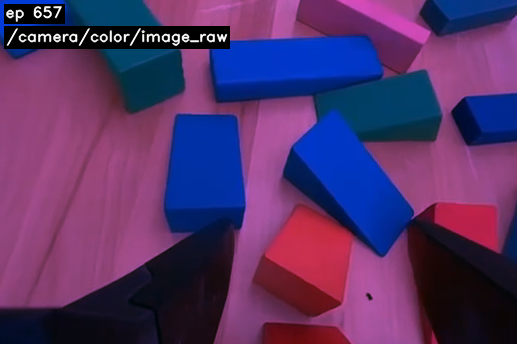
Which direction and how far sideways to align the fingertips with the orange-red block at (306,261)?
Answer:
left by 0.4 centimeters
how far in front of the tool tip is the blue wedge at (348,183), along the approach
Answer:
5.4 centimeters
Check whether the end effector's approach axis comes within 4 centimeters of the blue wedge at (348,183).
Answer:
yes
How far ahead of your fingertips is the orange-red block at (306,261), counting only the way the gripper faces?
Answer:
1.2 centimeters
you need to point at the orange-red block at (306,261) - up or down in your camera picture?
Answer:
down
